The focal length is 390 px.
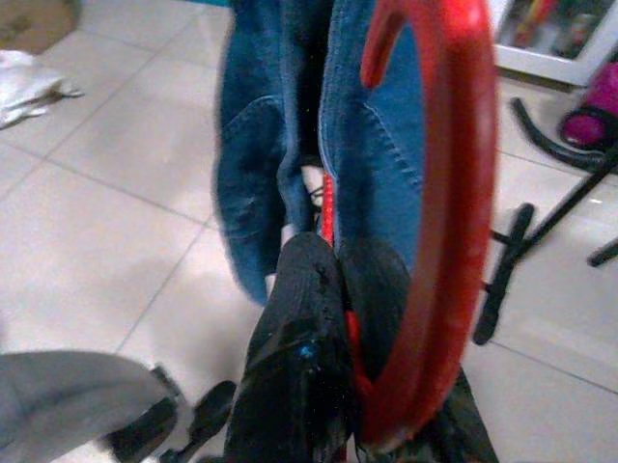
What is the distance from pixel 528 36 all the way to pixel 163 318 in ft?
3.854

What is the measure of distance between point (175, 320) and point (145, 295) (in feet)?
0.363

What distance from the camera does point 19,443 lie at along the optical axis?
1.010 feet

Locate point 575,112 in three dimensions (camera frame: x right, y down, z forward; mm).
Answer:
(669, -286, 968)

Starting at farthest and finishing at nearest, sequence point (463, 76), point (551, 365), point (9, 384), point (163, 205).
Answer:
point (163, 205) > point (551, 365) > point (9, 384) > point (463, 76)

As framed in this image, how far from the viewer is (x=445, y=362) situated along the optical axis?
65mm

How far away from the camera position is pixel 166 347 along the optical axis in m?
0.834

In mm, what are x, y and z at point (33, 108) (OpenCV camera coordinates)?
(-878, -374, 1225)

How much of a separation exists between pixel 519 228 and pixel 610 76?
0.430 meters

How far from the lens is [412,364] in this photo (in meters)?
0.066

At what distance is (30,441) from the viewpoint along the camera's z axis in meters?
0.316

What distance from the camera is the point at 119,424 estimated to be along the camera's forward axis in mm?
426

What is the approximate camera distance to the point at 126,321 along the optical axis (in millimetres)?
877

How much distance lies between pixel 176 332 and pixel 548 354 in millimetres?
776

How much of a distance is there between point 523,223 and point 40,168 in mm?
1290

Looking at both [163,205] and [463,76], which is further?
[163,205]

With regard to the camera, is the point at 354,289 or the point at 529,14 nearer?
the point at 354,289

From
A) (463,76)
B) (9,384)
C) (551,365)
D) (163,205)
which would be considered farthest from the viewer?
(163,205)

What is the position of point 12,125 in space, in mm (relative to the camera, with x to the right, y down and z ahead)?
(-925, -312, 1199)

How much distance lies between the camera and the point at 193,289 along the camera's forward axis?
886 mm

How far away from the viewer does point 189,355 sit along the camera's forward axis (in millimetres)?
818

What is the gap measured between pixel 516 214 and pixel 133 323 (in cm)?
92.5

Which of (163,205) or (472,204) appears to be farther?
(163,205)
